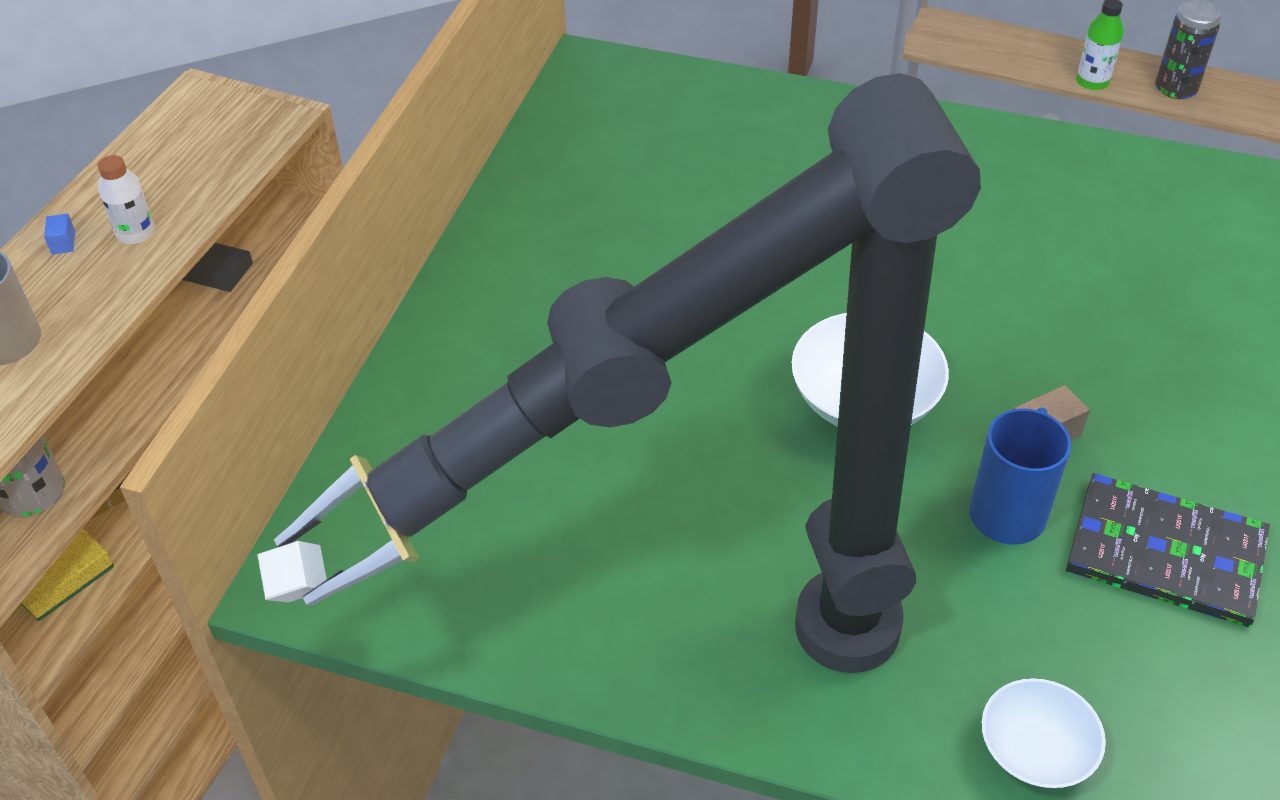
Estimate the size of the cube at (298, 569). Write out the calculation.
Real span ≈ 4.6 cm
Endpoints: (261, 577), (323, 565)
Apparent span = √((323 - 261)² + (577 - 565)²) = 63 px
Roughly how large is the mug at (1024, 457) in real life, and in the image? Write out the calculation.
Real span ≈ 13.3 cm
Endpoints: (1002, 542), (1037, 410)
Apparent span = √((1037 - 1002)² + (542 - 410)²) = 137 px
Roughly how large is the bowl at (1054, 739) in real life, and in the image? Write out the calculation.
Real span ≈ 10.5 cm
Endpoints: (986, 704), (1100, 762)
Apparent span = √((1100 - 986)² + (762 - 704)²) = 128 px
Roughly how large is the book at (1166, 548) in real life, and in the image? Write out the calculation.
Real span ≈ 17.3 cm
Endpoints: (1078, 523), (1261, 576)
Apparent span = √((1261 - 1078)² + (576 - 523)²) = 191 px
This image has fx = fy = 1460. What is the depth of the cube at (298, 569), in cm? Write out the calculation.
Distance from the camera = focal length · real span / apparent span = 1460 · 4.6 / 63 = 106.6 cm
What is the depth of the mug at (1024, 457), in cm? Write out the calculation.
Distance from the camera = focal length · real span / apparent span = 1460 · 13.3 / 137 = 141.7 cm
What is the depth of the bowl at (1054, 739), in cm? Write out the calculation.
Distance from the camera = focal length · real span / apparent span = 1460 · 10.5 / 128 = 119.8 cm
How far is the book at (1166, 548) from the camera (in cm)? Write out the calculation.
Distance from the camera = focal length · real span / apparent span = 1460 · 17.3 / 191 = 132.2 cm
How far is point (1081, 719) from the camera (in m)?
1.27
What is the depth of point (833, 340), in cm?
156.6
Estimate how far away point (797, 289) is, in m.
1.66
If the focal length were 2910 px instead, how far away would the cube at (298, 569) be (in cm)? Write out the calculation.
Distance from the camera = focal length · real span / apparent span = 2910 · 4.6 / 63 = 212.5 cm
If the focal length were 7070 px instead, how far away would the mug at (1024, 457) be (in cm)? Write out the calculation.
Distance from the camera = focal length · real span / apparent span = 7070 · 13.3 / 137 = 686.4 cm
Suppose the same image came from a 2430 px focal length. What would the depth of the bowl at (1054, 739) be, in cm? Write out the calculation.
Distance from the camera = focal length · real span / apparent span = 2430 · 10.5 / 128 = 199.3 cm
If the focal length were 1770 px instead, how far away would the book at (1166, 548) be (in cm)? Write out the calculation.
Distance from the camera = focal length · real span / apparent span = 1770 · 17.3 / 191 = 160.3 cm
